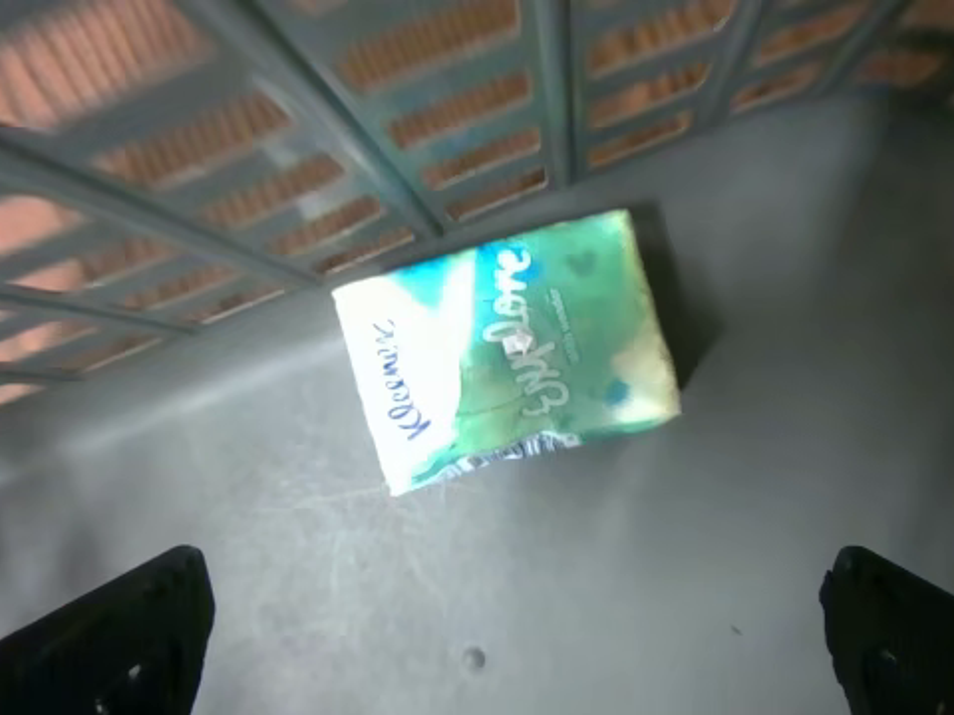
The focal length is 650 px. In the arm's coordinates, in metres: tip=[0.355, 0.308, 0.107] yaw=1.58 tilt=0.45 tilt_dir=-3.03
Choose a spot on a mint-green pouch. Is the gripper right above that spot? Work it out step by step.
Mint-green pouch: pixel (513, 368)
Where the gripper would land: (522, 479)
Gap right in the image ≈ -0.002 m
Gap up in the image ≈ 0.031 m
Image right, in the arm's axes = (cos(yaw), sin(yaw)) = (cos(1.58), sin(1.58)) = (-0.009, 1.000)
Image up, in the arm's axes = (-sin(yaw), cos(yaw)) = (-1.000, -0.009)
Move = gap right * image right + gap up * image up = -0.002 * (-0.009, 1.000) + 0.031 * (-1.000, -0.009) = (-0.031, -0.002) m
Goal = tip + move = (0.355, 0.308) + (-0.031, -0.002) = (0.324, 0.306) m
Length of the move = sqrt((-0.031)^2 + (-0.002)^2) = 0.031 m
Lined up (within 0.02 m)? 0.031 >= 0.02, so no
